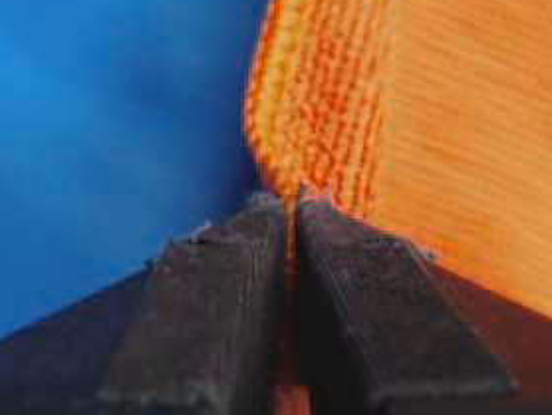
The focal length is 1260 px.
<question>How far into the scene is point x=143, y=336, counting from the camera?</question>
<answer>3.7 inches</answer>
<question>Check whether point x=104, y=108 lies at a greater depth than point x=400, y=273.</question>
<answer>Yes</answer>
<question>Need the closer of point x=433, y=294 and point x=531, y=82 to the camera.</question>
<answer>Point x=433, y=294</answer>
